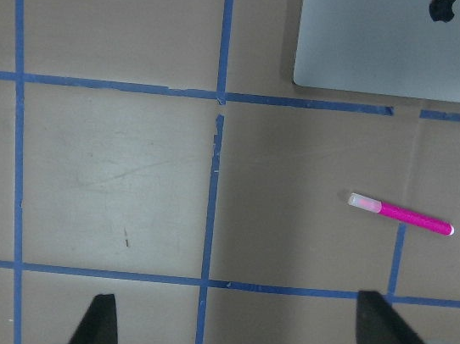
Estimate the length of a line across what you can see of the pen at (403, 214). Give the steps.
Actual size ~ 14.0 cm
Edges: (350, 197), (454, 231)
Apparent size = sqrt((454 - 350)**2 + (231 - 197)**2) = 109 px
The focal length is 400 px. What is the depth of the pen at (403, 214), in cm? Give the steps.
Depth = focal length * actual size / apparent size = 400 * 14.0 / 109 = 51.4 cm
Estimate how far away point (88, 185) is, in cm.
49.2
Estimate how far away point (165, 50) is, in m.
0.454
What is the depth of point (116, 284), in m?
0.517
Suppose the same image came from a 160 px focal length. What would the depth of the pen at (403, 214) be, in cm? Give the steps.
Depth = focal length * actual size / apparent size = 160 * 14.0 / 109 = 20.6 cm
